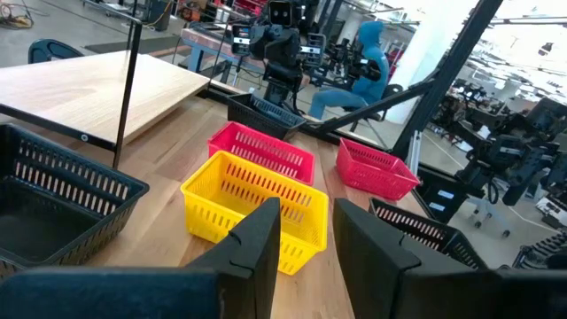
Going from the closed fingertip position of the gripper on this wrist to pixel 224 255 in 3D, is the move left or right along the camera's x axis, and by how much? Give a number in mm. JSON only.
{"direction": "left", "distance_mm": 24}

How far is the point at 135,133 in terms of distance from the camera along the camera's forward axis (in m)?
0.369

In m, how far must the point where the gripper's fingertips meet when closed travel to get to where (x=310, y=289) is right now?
0.224

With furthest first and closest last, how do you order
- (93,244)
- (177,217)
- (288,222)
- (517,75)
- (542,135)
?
(517,75), (542,135), (288,222), (177,217), (93,244)

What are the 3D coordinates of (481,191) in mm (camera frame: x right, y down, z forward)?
(552, 83, 800)

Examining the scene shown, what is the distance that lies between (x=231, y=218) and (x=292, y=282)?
0.096 m

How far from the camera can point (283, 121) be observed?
0.666 meters

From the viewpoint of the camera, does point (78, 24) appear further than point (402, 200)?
Yes

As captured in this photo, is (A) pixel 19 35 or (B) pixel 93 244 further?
(A) pixel 19 35

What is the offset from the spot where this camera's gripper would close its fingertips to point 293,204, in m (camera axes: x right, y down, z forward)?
(0.001, 0.036, 0.270)

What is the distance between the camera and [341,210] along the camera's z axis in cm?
9.4

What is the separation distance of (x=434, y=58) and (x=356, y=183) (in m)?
3.714

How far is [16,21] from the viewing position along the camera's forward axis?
2.986 meters

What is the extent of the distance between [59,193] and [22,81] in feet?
0.635

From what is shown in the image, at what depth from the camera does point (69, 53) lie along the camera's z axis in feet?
1.740

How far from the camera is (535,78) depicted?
123.89 inches

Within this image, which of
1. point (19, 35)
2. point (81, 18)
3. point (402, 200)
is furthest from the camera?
point (81, 18)

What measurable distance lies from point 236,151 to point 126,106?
20.0 centimetres

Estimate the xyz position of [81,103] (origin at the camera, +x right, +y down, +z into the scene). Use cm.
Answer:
(-26.4, -7.7, 36.9)

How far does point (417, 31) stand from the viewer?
345.4 cm

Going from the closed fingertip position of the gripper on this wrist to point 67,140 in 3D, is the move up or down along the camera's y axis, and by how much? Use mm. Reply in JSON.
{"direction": "up", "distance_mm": 45}

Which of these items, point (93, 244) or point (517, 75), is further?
point (517, 75)

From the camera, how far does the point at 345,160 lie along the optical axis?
566mm

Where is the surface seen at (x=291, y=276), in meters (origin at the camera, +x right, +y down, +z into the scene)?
(0.006, 0.122, 0.307)

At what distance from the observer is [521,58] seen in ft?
10.714

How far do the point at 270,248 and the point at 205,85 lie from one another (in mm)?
636

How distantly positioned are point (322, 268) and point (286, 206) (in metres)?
0.091
